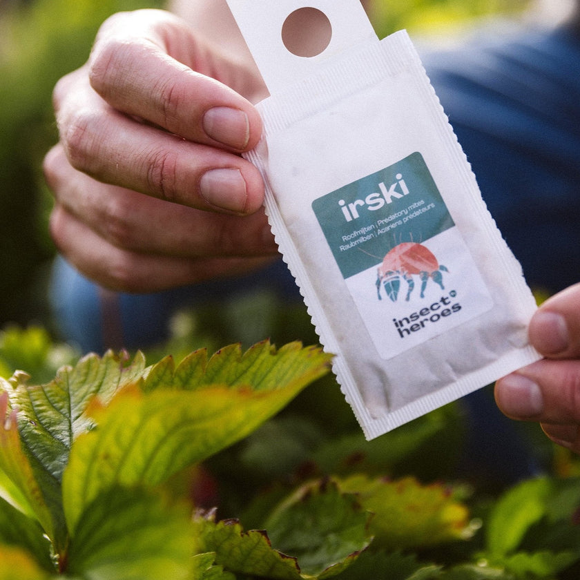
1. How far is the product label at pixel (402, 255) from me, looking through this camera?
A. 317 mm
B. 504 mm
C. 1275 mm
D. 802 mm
A
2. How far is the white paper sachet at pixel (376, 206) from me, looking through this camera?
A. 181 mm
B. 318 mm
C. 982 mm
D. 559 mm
B
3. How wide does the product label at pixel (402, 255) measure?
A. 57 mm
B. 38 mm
B
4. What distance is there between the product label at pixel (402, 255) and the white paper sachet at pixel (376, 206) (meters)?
0.017 m.
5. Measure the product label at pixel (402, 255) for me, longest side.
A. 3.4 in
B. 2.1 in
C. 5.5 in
B
